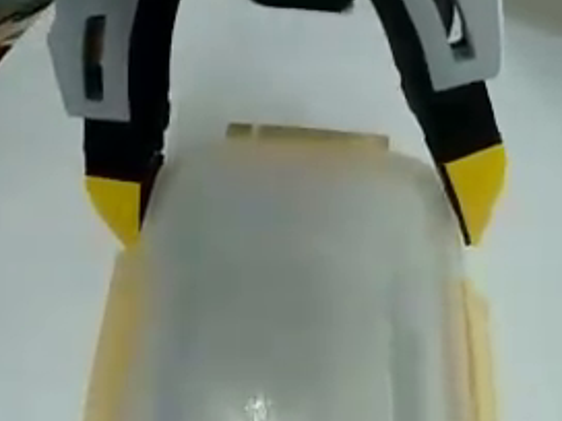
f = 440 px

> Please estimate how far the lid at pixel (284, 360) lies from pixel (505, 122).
11.4 in
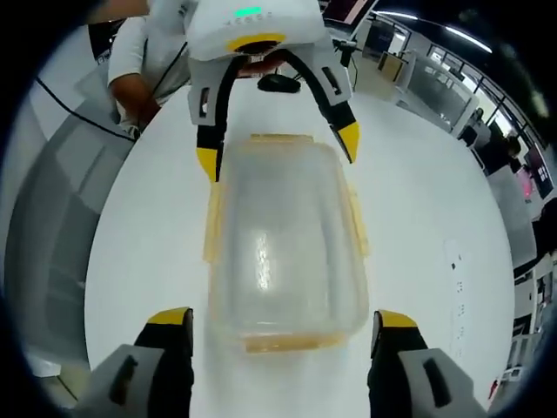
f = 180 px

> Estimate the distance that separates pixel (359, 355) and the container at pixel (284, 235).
I get 6.6 in.
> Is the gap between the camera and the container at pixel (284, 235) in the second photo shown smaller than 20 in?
yes
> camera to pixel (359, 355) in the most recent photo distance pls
Depth: 6.0 in.
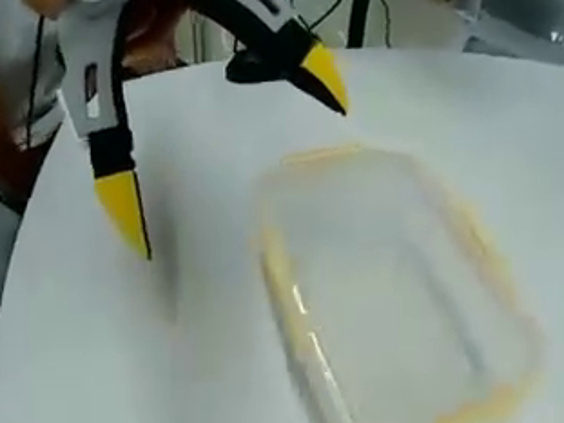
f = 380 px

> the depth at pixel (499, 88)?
Pixel (499, 88) sits about 19.8 in away.
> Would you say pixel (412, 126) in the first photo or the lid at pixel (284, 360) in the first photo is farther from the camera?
Pixel (412, 126) in the first photo is more distant.
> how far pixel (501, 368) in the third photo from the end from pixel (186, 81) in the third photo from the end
The distance is about 11.0 in.
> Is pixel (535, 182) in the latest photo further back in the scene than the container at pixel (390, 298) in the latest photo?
yes
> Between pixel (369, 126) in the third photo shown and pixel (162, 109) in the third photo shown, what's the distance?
About 9.9 in, straight-line.
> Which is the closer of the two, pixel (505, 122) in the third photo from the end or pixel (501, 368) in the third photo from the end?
Pixel (501, 368) in the third photo from the end is closer to the camera.
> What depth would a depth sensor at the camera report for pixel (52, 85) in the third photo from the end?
About 12.5 in.
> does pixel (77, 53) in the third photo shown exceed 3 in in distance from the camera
yes
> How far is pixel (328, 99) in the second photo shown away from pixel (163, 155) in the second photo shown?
It comes to 10.5 in.
